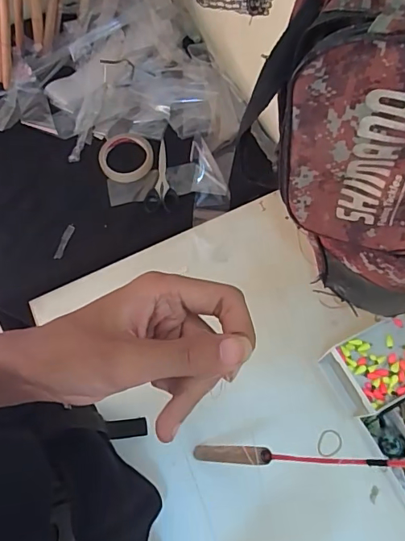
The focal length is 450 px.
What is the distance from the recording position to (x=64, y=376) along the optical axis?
0.760ft

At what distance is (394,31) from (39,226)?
2.033 ft

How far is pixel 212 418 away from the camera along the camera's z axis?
2.127 ft

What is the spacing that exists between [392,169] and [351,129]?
5.1 centimetres

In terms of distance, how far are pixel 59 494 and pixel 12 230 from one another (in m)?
0.48

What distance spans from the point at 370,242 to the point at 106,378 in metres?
0.30

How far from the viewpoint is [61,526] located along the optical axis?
1.268 ft

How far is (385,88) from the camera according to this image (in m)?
0.29

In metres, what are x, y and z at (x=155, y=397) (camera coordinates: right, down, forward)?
(-0.069, 0.177, 0.653)

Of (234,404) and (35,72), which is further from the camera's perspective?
(35,72)

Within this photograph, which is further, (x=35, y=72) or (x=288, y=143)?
(x=35, y=72)

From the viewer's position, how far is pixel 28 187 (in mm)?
760

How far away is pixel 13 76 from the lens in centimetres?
81.2

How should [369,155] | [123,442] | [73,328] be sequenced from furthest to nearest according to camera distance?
[123,442] → [369,155] → [73,328]

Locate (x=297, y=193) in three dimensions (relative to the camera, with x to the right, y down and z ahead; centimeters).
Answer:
(8.5, -7.1, 41.2)

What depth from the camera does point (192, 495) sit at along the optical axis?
61.7 cm

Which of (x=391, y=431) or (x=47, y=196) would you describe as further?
(x=47, y=196)

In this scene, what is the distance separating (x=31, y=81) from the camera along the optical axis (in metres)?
0.81

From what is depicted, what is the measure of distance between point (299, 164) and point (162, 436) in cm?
25.1

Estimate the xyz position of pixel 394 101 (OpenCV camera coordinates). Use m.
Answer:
(0.123, -0.111, 0.295)

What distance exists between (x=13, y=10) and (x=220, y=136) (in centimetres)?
48.0

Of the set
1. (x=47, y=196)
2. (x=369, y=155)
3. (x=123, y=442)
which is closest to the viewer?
(x=369, y=155)

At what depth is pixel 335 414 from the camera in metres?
0.64
